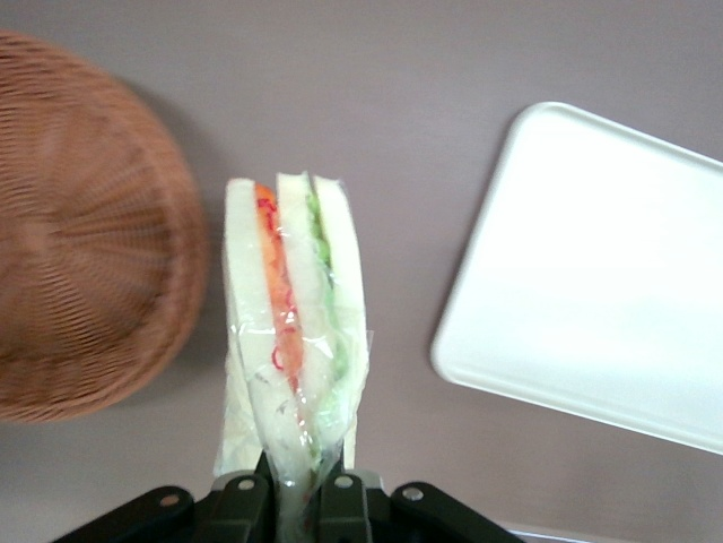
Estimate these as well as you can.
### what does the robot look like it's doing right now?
it seems to be holding a wrapped item in its gripper, maybe to move it to one of the containers nearby.

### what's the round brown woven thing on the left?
it's a wicker-style basket, partly cut off by the edge of the photo.

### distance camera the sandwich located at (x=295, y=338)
Approximately 127 mm.

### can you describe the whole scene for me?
a black gripper is holding a sandwich in clear wrap above a plain greyish surface. there's a round brown woven basket on the left and a white rectangular tray with rounded corners on the right.

